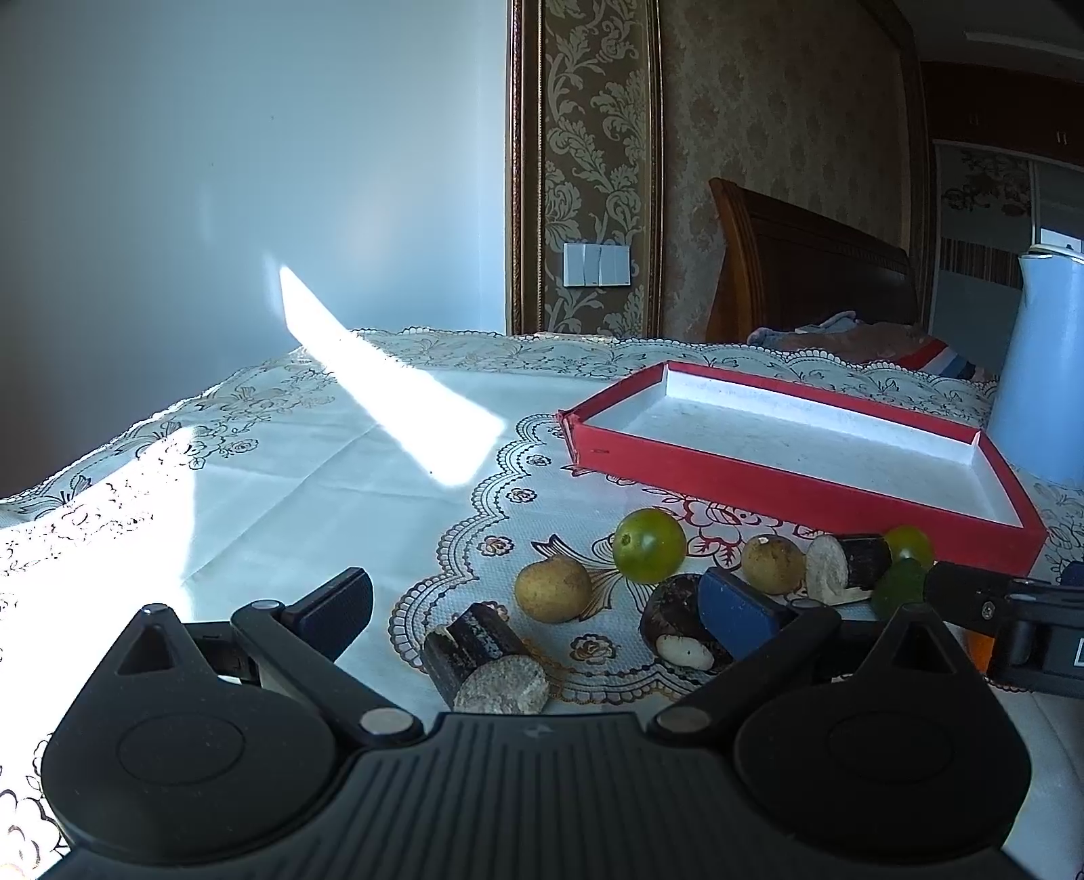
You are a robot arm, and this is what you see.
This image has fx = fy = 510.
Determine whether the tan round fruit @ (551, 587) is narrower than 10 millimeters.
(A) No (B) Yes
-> A
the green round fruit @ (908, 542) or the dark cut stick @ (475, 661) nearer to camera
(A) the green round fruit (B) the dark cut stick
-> B
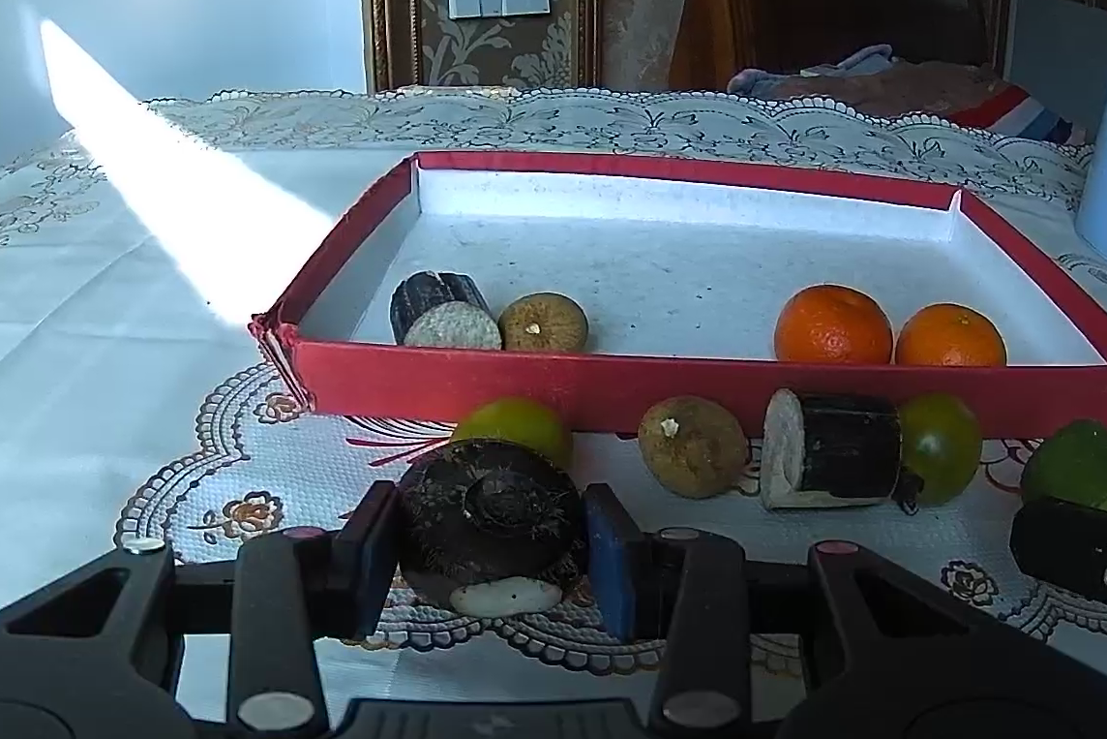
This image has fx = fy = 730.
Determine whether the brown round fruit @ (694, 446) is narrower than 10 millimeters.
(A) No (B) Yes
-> A
